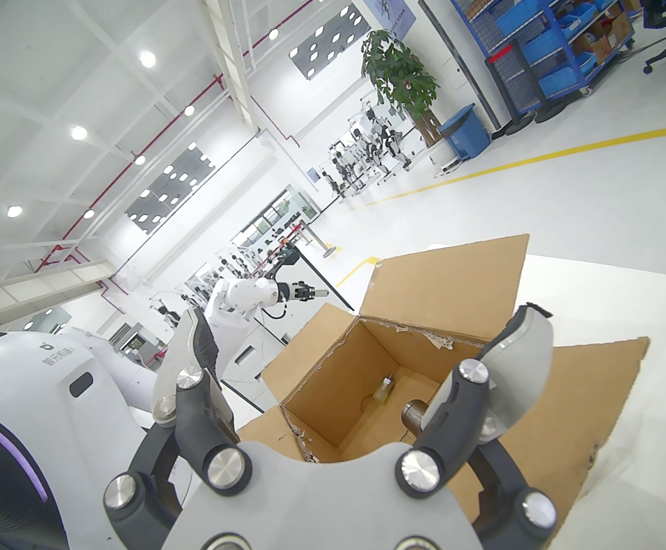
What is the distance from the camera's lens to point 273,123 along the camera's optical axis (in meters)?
5.70

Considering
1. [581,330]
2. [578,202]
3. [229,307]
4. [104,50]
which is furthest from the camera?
[104,50]

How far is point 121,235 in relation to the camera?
18.514ft

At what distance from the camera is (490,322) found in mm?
267

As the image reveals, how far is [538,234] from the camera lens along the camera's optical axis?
4.960 ft

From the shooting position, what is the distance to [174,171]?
5632mm

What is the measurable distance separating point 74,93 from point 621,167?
5.93 metres

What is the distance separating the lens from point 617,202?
125.9 centimetres

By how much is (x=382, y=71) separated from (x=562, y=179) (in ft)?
6.78

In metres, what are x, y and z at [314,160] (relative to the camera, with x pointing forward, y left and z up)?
(5.953, 0.392, 2.553)

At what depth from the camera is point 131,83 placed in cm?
394.9

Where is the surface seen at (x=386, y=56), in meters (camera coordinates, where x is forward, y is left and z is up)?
(2.629, -0.561, 2.248)

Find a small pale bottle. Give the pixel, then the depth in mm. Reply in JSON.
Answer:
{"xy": [383, 390], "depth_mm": 524}

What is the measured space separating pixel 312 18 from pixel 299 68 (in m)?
1.04

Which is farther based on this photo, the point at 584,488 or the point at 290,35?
the point at 290,35

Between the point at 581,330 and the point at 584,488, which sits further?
the point at 581,330

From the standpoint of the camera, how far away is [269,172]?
5.80m

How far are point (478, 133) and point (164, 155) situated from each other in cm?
581.9
